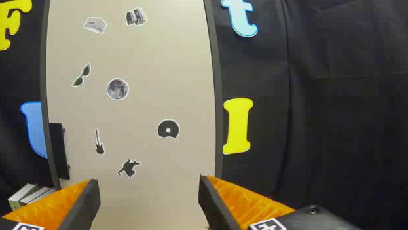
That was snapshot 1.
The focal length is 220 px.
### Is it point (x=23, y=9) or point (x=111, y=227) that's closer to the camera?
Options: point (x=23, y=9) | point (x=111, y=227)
point (x=111, y=227)

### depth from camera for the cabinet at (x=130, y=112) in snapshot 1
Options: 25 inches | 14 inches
14 inches

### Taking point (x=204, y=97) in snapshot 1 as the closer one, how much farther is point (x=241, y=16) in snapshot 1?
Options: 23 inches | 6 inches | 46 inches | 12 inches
23 inches

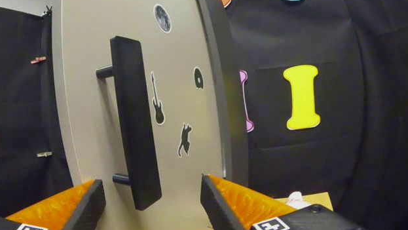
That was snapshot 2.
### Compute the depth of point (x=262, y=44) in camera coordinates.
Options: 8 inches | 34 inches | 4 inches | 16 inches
34 inches

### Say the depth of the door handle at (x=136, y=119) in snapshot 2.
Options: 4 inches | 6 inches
6 inches

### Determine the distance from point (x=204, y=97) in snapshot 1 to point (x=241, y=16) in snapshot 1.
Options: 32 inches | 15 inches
32 inches

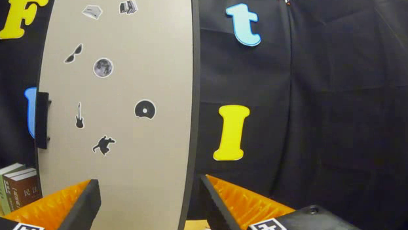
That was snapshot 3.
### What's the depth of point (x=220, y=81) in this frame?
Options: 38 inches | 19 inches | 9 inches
38 inches

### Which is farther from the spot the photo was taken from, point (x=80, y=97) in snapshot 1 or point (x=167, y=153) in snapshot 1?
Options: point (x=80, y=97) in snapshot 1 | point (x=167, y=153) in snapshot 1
point (x=167, y=153) in snapshot 1

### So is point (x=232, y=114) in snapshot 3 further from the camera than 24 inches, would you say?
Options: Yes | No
Yes

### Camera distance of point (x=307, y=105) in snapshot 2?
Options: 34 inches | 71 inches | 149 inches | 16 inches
34 inches

